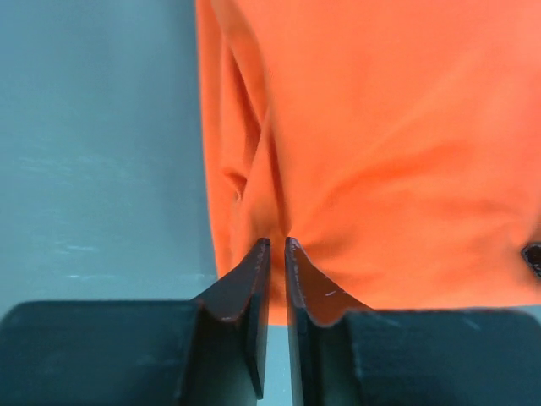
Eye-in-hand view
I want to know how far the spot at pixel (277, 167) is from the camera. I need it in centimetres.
14.5 cm.
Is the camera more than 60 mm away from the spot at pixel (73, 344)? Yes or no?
No.
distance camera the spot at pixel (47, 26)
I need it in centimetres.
14.1 cm.
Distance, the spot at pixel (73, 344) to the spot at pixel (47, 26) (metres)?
0.162 m.
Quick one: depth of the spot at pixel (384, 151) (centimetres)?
15.3 cm.
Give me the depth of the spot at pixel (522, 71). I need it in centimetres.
15.2 cm.
